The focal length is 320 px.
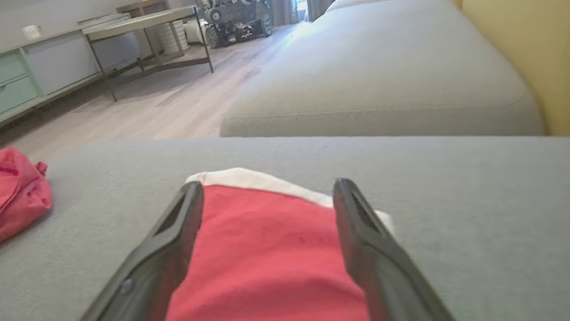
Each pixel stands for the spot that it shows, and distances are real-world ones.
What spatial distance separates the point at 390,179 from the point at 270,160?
0.131 meters

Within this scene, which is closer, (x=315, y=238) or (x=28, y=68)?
(x=315, y=238)

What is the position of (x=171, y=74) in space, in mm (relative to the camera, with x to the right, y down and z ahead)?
(-923, -701, 2578)

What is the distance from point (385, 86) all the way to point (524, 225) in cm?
38.7

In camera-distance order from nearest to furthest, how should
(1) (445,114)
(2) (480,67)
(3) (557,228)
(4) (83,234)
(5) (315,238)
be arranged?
(5) (315,238) → (3) (557,228) → (4) (83,234) → (1) (445,114) → (2) (480,67)

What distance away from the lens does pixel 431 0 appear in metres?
1.209

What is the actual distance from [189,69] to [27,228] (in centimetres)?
246.6

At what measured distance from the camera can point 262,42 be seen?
10.054 feet

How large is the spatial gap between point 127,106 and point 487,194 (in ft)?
7.010

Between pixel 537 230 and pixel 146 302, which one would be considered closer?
pixel 146 302

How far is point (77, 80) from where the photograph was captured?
2.236 metres

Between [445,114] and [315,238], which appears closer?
[315,238]

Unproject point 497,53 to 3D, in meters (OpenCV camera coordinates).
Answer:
(0.422, -0.213, 0.663)

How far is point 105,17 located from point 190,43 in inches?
43.37

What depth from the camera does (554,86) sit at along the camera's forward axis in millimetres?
497

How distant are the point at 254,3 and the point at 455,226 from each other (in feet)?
11.290

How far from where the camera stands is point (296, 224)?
0.182 metres

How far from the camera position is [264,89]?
0.674 metres

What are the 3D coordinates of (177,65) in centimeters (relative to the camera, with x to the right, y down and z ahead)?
(-82.5, -72.2, 241.9)

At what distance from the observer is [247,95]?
681mm

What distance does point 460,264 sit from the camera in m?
0.203

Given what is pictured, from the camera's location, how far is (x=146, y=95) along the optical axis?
7.055 ft

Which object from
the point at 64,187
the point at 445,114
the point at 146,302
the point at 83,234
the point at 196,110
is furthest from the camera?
the point at 196,110
